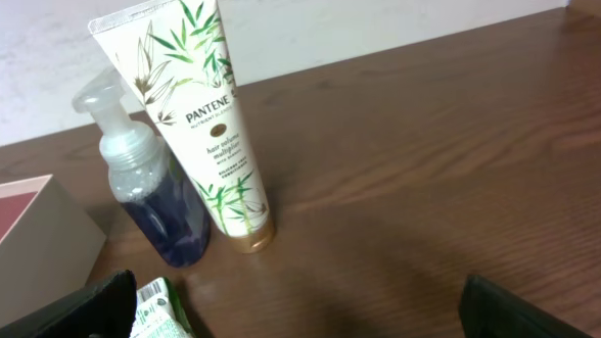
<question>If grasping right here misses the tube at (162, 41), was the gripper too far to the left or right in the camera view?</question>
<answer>right</answer>
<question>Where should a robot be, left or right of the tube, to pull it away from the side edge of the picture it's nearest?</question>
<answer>right</answer>
